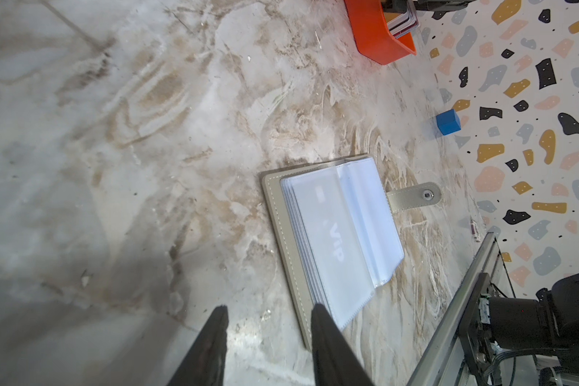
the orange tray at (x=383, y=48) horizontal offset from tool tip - right: 14.8 cm
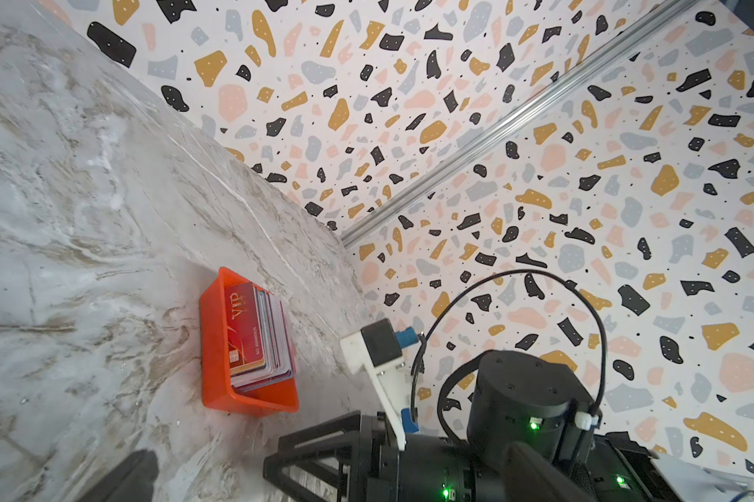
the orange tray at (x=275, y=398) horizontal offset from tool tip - left: 4.9 cm
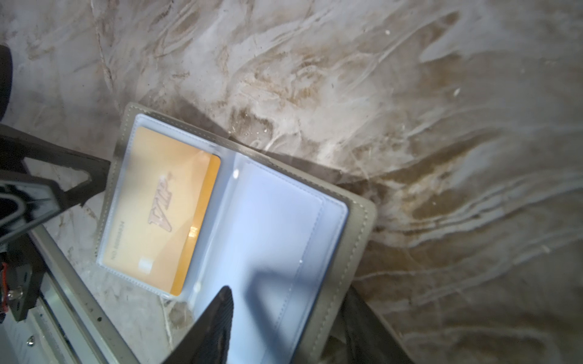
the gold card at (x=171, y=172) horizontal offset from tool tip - left: 6.7 cm
